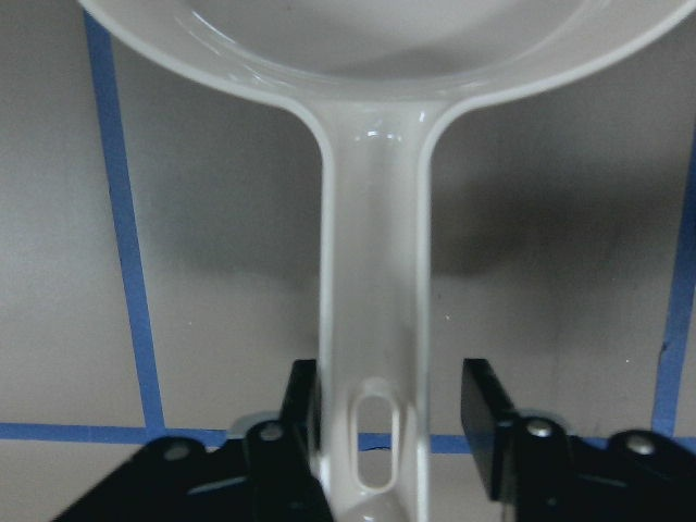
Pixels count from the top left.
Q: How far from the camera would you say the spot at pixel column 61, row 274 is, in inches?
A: Approx. 8.9 inches
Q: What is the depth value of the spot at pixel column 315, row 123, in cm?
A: Approx. 15.8 centimeters
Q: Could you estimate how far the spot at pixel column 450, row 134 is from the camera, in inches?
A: Approx. 7.9 inches
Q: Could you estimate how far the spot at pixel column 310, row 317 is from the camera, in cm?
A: Approx. 22.5 centimeters
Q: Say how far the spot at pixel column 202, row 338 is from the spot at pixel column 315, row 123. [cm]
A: Approx. 12.2 centimeters
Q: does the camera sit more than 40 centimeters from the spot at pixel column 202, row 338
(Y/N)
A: N
